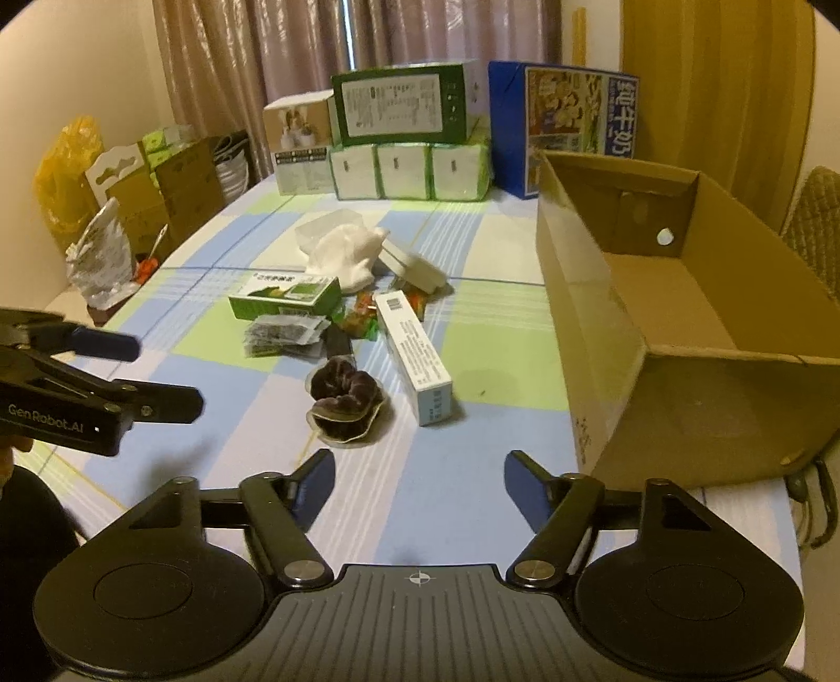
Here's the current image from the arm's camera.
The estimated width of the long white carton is 31 millimeters.
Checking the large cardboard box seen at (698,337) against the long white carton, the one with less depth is the long white carton.
